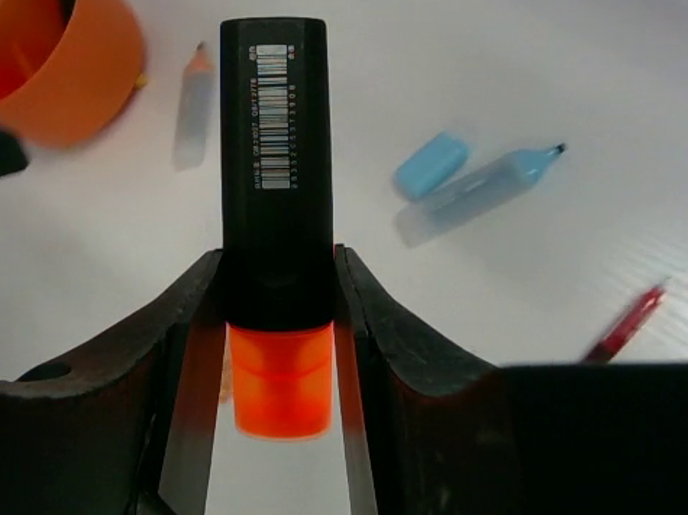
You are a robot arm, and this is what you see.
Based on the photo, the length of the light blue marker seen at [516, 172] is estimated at 10 centimetres.
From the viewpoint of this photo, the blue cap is 34 centimetres away.
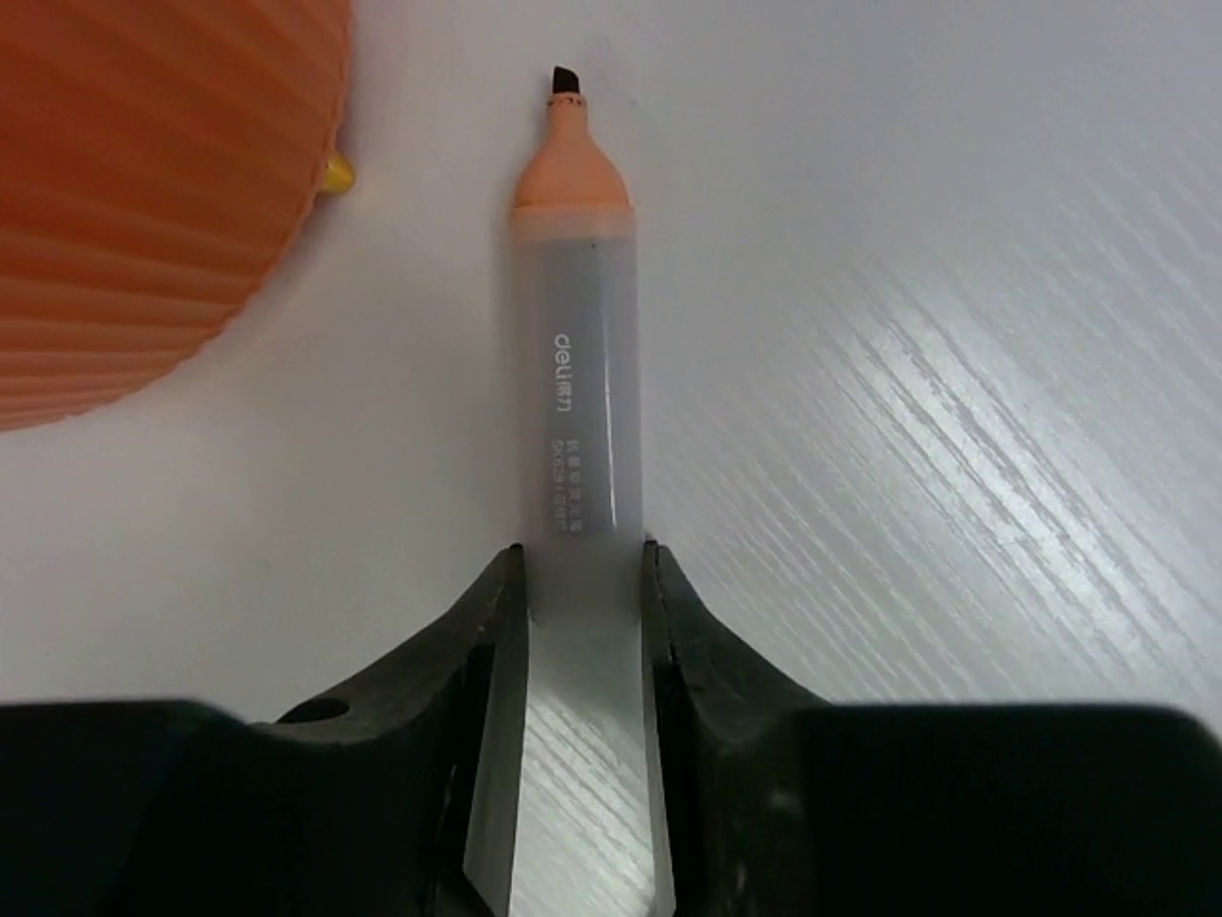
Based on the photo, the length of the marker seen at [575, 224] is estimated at 10 centimetres.
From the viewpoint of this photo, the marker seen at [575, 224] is 13 centimetres away.
